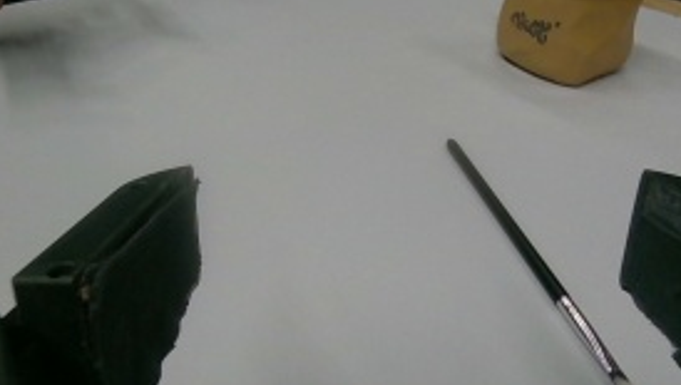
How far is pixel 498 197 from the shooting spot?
251mm

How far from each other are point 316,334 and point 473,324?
5.7 cm

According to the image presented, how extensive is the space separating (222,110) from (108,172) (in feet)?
0.259

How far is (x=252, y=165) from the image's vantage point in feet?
0.930

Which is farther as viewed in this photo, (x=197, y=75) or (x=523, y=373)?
(x=197, y=75)

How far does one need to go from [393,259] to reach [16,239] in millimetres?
169

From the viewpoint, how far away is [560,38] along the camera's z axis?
0.315 m

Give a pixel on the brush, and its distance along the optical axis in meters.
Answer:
(533, 254), 0.216 meters

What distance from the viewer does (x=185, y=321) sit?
0.671ft

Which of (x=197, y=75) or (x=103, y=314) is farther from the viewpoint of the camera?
(x=197, y=75)

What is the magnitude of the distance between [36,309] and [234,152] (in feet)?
0.764

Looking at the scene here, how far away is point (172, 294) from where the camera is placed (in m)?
0.083

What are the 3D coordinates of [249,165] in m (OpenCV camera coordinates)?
(-0.047, -0.014, 0.284)

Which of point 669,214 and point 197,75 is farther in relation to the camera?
point 197,75

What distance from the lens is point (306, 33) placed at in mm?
423

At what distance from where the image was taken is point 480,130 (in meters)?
0.297

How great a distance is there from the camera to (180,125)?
32.0cm

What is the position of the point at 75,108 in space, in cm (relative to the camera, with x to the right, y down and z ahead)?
(-16.7, -5.4, 34.4)
